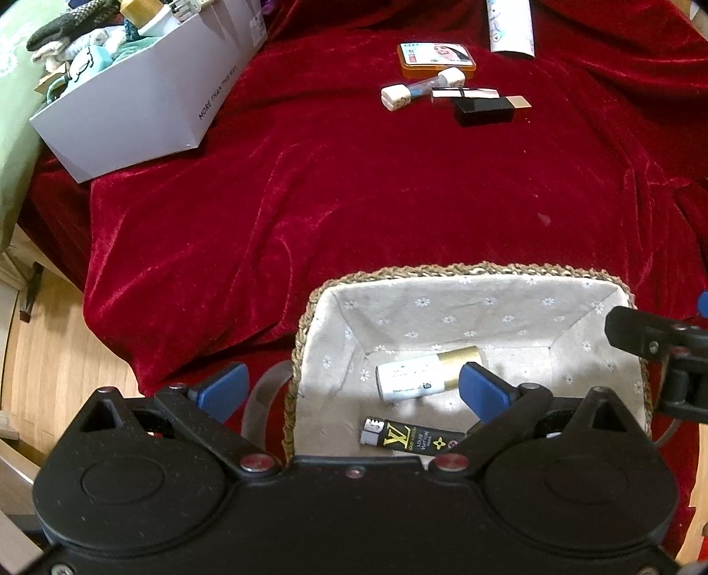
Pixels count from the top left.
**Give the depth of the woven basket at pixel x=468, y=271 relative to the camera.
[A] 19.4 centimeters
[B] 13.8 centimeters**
A

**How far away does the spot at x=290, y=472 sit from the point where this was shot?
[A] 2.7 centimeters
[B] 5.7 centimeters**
B

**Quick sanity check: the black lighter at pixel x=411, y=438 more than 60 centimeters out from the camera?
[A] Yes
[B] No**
B

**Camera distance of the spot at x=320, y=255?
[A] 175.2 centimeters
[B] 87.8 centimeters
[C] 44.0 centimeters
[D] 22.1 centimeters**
D

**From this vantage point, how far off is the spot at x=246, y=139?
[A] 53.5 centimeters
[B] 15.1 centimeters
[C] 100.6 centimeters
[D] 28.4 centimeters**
D

